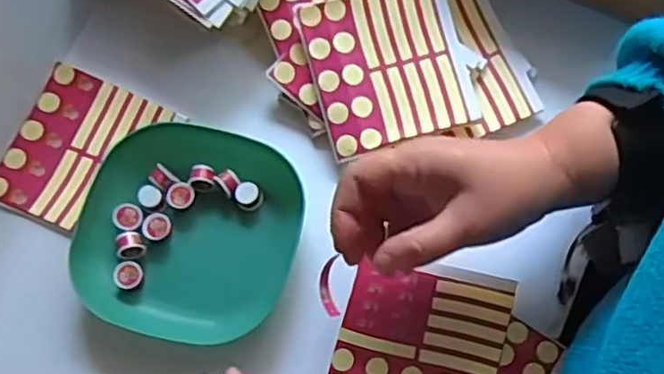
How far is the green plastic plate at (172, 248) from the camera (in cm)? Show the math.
Endpoints: (72, 236), (301, 236)
Real size ≈ 15.0 cm
Size in pixels = 301 − 72 = 229 px
Focal length ≈ 630 px
Depth = focal length × real size / size in pixels = 630 × 15.0 / 229 = 41.3 cm
